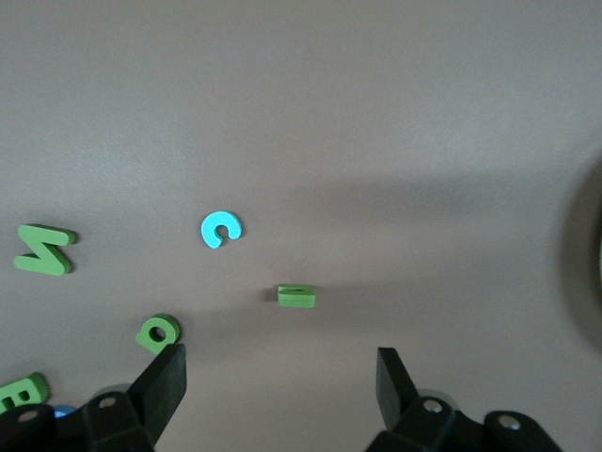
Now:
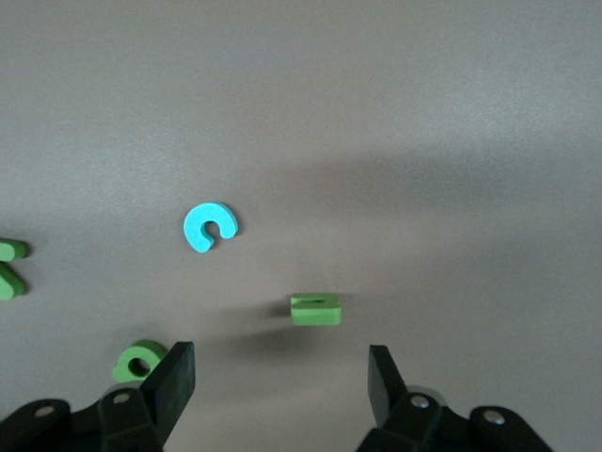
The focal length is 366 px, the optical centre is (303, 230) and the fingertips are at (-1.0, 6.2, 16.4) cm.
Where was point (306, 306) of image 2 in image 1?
[289, 293]
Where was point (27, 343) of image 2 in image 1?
[69, 310]
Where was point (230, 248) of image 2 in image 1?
[235, 246]
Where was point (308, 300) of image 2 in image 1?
[291, 289]
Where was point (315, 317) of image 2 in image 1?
[296, 301]
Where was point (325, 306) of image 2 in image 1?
[304, 293]
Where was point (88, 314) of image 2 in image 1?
[120, 291]
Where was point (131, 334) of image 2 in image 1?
[152, 308]
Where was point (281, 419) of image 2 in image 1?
[264, 380]
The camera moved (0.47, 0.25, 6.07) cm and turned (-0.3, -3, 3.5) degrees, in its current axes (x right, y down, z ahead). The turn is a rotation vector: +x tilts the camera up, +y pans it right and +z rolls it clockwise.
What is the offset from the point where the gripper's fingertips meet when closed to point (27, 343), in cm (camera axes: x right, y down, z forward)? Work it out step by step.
Match in image 1: (69, 310)
Lens distortion: small
Corrected for the turn = (69, 310) rotated by (0.3, 3, -3.5) degrees = (100, 319)
Shift in x = 100 - 27 = 73 px
Pixels from centre = 100 - 303 = -203 px
Depth = (focal length * move right - pixels from centre * move ahead) / shift = (366 * 0.47 - (-203) * 6.07) / 73 = (172.02 - (-1232.21)) / 73 = 1404.23 / 73 = 19.2 cm
Right of the camera: about -14.7 cm
Down from the camera: about 6.0 cm
From the fingertips = (right, down, depth) - fingertips = (-14.7, 6.0, 19.2) - (-1.0, 6.2, 16.4) = (-13.7, -0.2, 2.8) cm
Between the fingers? no
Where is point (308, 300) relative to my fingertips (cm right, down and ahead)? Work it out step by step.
Match in image 1: (291, 289)
Lens distortion: small
Corrected for the turn = (291, 289) rotated by (0.3, 3, -3.5) degrees = (314, 287)
Shift in y = 287 - 300 = -13 px
Pixels from centre = 287 - 230 = 57 px
Depth = (focal length * move down - pixels from centre * move ahead) / shift = (366 * 0.25 - 57 * 6.07) / (-13) = (91.5 - 345.99) / (-13) = -254.49 / (-13) = 19.6 cm
Right of the camera = (x - centre x) * depth / focal length = (308 - 303) * 19.6 / 366 = 0.3 cm
Down from the camera = (y - centre y) * depth / focal length = (300 - 230) * 19.6 / 366 = 3.7 cm
From the fingertips = (right, down, depth) - fingertips = (0.3, 3.7, 19.6) - (-1.0, 6.2, 16.4) = (1.3, -2.5, 3.2) cm
Between the fingers? no
